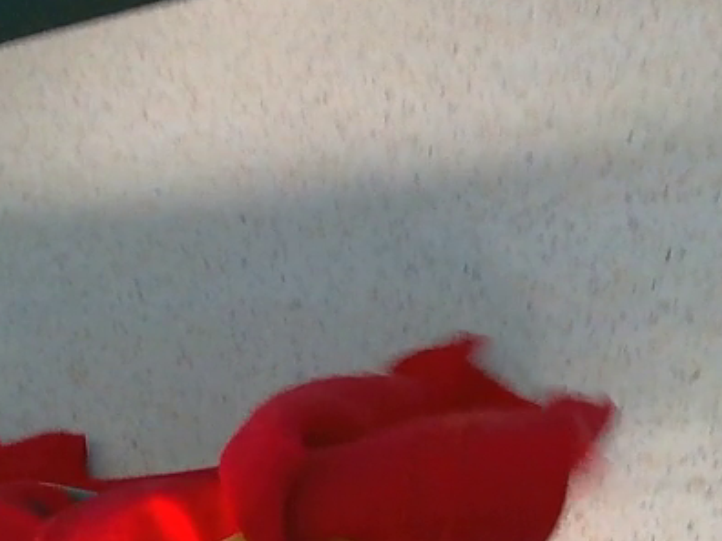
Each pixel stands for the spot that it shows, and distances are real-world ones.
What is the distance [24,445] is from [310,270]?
0.20 m

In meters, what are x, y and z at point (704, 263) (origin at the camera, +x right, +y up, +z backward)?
(0.168, 0.003, -0.371)

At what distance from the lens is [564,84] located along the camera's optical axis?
1.446ft

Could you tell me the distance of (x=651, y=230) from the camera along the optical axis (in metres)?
0.39

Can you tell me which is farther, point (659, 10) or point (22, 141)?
point (22, 141)

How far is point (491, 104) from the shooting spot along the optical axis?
0.45 metres

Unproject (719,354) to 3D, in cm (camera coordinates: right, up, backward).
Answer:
(16.6, -4.0, -34.9)

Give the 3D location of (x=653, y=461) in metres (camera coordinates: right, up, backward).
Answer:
(0.131, -0.086, -0.331)

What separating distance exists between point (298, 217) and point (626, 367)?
7.88 inches

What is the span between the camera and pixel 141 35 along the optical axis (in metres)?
0.55

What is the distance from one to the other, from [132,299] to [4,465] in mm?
123

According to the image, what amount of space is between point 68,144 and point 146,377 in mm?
210

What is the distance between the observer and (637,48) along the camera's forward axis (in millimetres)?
442

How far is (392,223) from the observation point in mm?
420

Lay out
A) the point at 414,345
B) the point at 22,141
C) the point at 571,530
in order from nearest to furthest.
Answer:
the point at 571,530 < the point at 414,345 < the point at 22,141

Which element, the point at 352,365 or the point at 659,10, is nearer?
the point at 352,365

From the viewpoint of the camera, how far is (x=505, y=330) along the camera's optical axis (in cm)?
37.5

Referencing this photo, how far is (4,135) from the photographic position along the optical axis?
53.3 cm

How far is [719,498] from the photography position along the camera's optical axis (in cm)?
31.9

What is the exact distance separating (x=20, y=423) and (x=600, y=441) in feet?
1.06

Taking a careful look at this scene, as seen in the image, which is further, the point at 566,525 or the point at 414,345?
the point at 414,345

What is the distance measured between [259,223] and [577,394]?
0.21 meters

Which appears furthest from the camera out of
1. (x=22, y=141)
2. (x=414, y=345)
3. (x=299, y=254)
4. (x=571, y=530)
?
(x=22, y=141)
